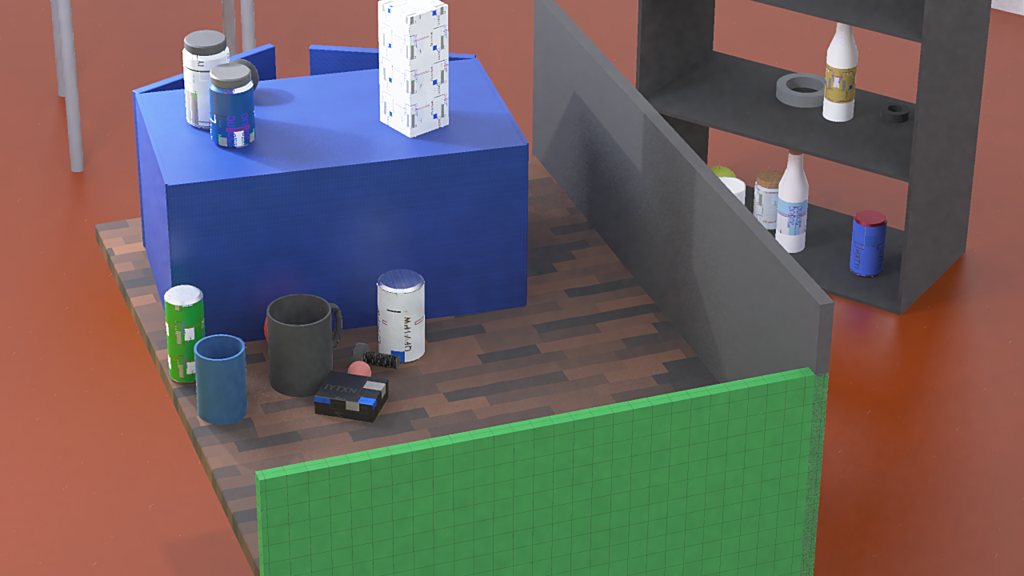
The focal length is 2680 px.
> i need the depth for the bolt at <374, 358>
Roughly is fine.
12ft.
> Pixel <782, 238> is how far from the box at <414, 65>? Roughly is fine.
6ft.
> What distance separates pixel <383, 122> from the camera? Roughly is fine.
13ft.
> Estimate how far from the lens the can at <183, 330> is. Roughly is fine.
12ft.
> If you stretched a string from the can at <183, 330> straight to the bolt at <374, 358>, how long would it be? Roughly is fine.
1ft.
